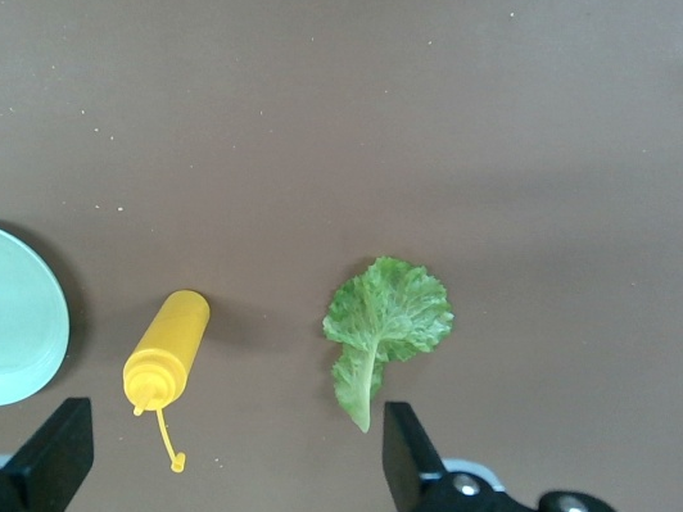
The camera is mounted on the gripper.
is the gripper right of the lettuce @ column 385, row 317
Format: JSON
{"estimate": false}
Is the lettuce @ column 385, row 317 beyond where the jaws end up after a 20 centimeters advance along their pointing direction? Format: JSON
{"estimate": true}
